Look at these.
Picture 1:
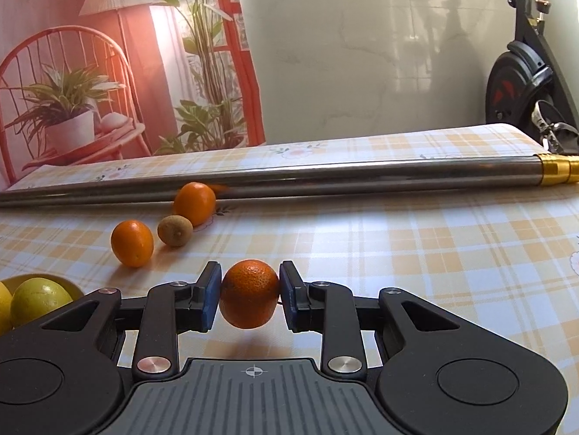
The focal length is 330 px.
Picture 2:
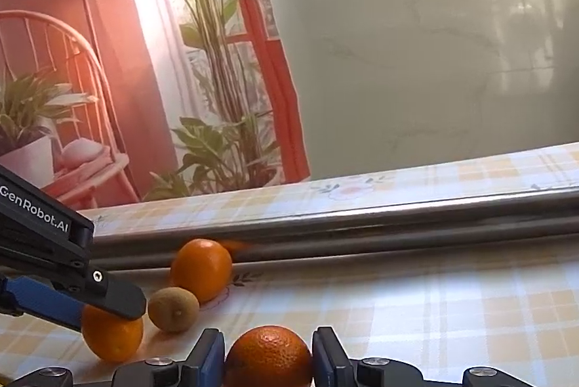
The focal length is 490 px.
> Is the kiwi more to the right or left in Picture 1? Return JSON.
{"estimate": "left"}
